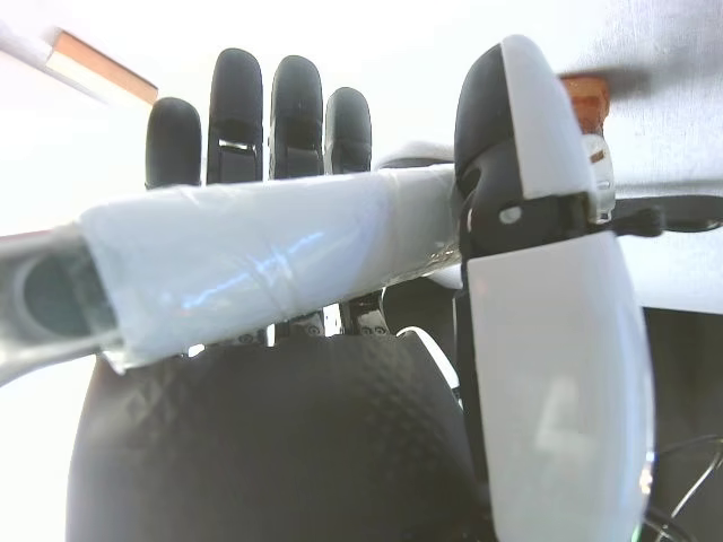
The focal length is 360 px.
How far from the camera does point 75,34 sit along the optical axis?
0.656 feet

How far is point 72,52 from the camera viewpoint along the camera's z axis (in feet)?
0.667

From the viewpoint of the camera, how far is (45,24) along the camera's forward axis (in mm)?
196

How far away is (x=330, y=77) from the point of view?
0.201m

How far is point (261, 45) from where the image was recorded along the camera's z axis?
18.6 centimetres

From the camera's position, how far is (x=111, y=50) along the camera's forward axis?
0.208m

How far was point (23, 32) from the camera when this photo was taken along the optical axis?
20.6 centimetres

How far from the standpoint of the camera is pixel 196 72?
0.217 metres

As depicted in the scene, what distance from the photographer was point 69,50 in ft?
0.664
